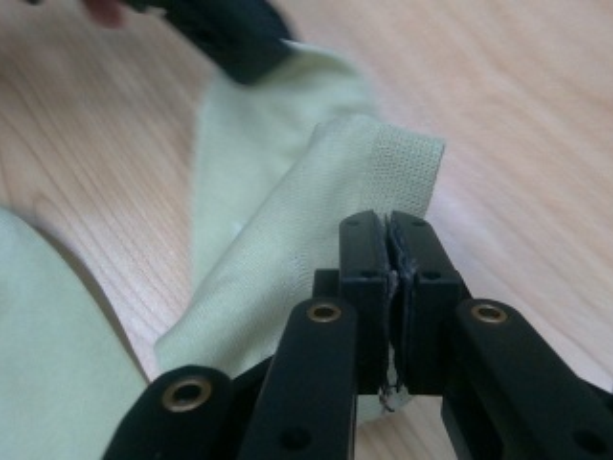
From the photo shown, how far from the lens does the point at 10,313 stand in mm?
152

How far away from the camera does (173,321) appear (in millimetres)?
148

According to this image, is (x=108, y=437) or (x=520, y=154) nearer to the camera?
(x=108, y=437)

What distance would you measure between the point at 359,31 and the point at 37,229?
162 mm

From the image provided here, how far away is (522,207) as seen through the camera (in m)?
0.16

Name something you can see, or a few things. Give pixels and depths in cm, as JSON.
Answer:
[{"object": "flat sock", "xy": [12, 324], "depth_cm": 15.0}]

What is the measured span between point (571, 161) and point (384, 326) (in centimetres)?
13.8

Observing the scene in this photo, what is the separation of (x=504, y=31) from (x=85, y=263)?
211 millimetres

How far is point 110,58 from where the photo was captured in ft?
0.65

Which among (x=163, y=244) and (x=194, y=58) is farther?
(x=194, y=58)

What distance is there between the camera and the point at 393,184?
0.11 metres

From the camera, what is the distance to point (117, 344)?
5.72 inches

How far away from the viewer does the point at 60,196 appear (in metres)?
0.17

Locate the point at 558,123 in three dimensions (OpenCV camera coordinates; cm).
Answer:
(10.9, -4.6, 17.1)

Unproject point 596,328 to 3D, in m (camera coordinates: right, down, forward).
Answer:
(0.102, 0.035, 0.137)

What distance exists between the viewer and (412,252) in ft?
0.27

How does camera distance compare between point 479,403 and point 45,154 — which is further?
point 45,154

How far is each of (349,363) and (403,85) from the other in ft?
0.51
